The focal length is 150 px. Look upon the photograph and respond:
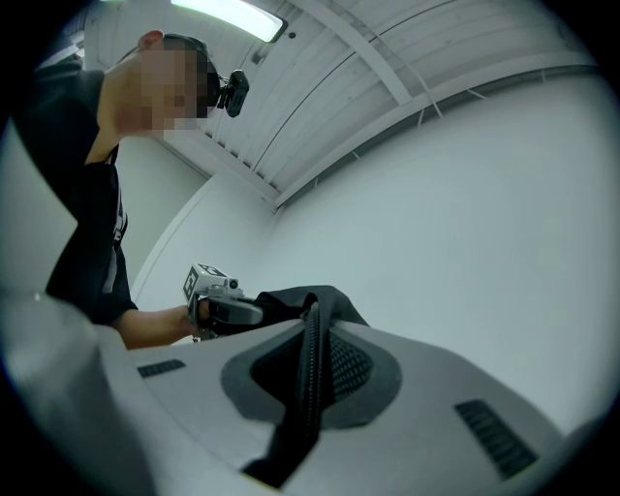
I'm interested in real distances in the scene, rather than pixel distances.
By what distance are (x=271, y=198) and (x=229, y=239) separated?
2.722 feet

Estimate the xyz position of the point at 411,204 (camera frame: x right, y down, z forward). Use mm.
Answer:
(385, -167, 509)

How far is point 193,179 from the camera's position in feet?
4.920

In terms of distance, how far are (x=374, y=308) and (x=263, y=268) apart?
1126 millimetres

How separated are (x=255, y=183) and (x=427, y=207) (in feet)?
6.557

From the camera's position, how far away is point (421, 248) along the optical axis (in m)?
0.388

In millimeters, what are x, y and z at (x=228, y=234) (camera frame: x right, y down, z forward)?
(-1044, -147, 1629)

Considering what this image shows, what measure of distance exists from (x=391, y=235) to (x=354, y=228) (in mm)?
222

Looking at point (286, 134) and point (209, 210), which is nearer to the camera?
point (286, 134)

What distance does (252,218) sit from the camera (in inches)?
73.32

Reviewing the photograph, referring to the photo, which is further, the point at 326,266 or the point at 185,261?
the point at 185,261

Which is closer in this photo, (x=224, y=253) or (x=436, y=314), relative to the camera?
(x=436, y=314)

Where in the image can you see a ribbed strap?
(308,369)

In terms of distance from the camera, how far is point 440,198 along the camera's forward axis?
0.416 m

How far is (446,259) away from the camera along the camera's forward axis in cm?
31.3

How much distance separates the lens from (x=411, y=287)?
0.351 metres

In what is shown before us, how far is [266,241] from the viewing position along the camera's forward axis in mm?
1708

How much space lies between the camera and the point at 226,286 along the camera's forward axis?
0.259 m
